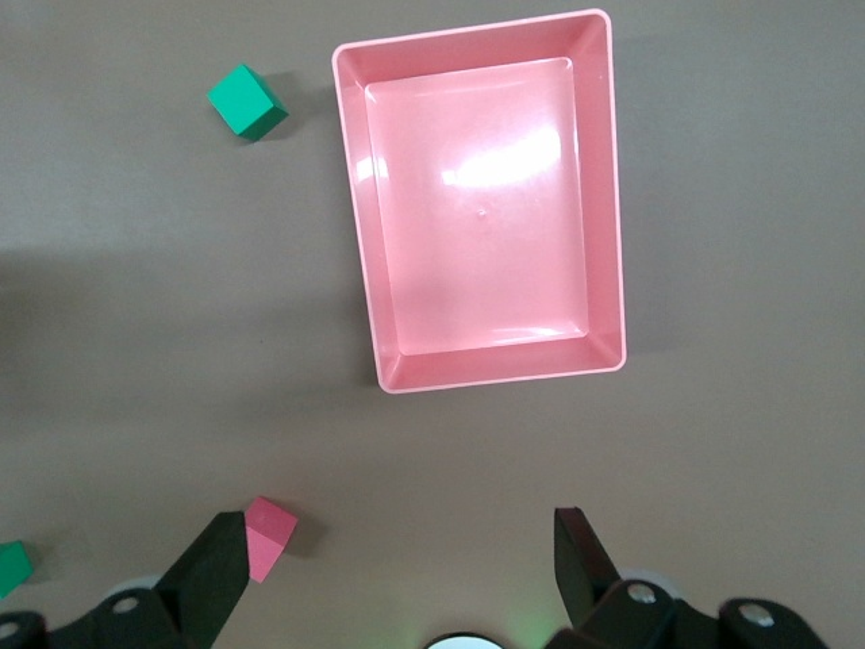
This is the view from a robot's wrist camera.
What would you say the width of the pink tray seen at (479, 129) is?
24.3 cm
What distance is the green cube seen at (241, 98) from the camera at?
51.0 cm
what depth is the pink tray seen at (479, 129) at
55.3 cm
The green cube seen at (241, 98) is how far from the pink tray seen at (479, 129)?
24.1 cm
